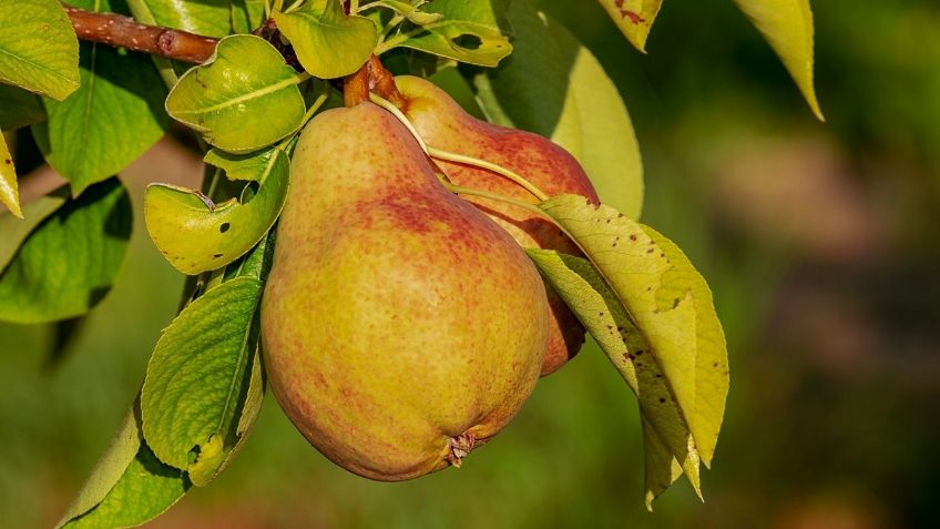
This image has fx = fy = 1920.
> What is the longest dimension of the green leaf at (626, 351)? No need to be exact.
approximately 9 centimetres
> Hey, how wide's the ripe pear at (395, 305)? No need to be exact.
approximately 7 centimetres
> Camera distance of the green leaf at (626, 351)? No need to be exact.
approximately 54 centimetres
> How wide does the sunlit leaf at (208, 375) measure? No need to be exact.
approximately 3 centimetres
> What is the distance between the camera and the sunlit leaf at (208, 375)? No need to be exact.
approximately 53 centimetres
